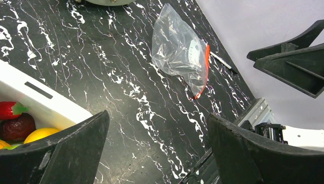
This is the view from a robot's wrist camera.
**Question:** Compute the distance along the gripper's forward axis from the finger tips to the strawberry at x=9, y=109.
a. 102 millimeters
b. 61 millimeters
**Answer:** b

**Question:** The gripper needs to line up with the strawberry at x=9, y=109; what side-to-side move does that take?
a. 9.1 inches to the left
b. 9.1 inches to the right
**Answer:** a

